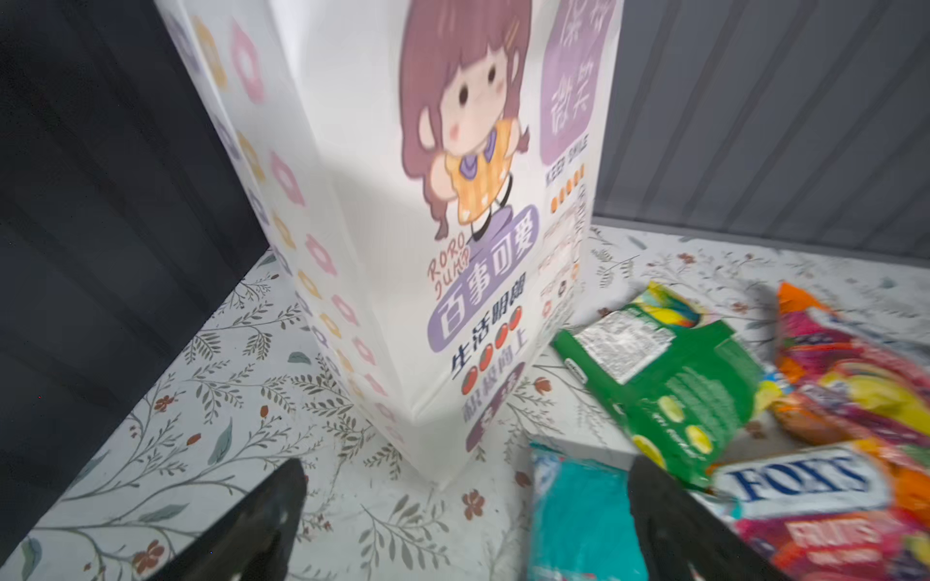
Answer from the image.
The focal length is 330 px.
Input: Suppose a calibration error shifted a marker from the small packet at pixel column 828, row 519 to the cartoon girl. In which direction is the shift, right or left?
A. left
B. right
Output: A
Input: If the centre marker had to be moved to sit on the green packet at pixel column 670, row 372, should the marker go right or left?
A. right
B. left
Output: A
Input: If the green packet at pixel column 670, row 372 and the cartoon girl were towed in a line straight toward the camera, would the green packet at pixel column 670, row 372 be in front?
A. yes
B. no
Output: B
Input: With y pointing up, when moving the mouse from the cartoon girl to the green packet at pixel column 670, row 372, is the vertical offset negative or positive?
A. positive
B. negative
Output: B
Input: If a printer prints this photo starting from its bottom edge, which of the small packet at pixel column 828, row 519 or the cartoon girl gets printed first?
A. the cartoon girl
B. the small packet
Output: B
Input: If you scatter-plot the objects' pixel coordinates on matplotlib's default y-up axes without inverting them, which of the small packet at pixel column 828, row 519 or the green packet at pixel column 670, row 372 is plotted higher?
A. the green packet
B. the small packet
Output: B
